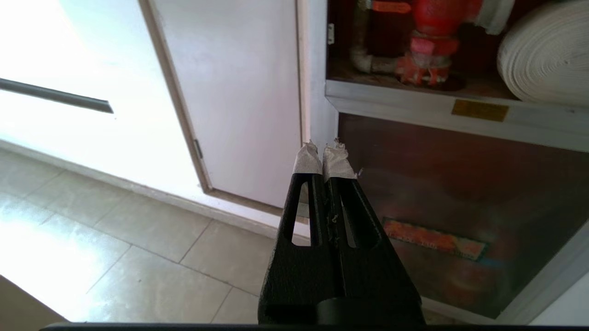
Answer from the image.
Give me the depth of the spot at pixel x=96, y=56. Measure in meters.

1.22

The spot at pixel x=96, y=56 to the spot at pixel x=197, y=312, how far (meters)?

1.15

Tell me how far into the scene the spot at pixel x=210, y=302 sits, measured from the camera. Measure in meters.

1.31

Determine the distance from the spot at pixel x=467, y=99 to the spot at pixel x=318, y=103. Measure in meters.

0.31

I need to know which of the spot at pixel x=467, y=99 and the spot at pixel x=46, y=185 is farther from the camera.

spot at pixel x=46, y=185

